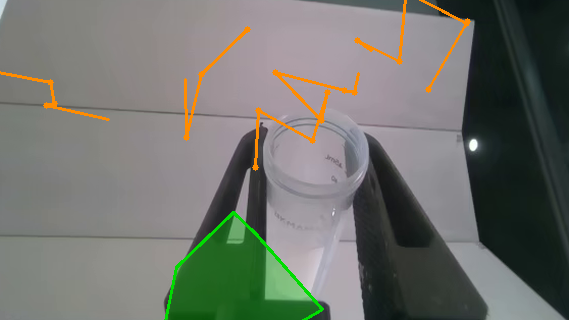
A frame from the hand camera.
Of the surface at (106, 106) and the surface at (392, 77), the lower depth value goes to the surface at (106, 106).
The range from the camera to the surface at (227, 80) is 3.6 feet.
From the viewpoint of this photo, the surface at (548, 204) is 9.0 feet away.
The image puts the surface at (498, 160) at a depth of 10.5 feet.
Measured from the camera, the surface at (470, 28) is 4.1 feet away.
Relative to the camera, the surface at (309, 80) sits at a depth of 3.8 feet.
